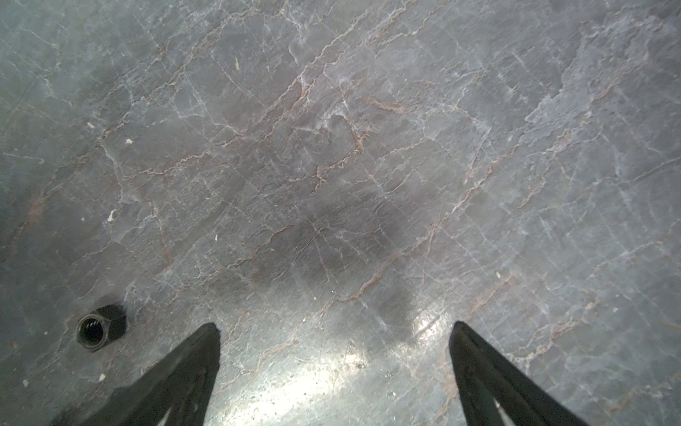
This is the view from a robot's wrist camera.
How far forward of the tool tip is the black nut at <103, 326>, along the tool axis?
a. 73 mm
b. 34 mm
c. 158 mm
b.
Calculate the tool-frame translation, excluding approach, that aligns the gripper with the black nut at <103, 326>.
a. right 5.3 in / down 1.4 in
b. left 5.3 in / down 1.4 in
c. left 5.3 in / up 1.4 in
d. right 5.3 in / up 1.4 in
b.
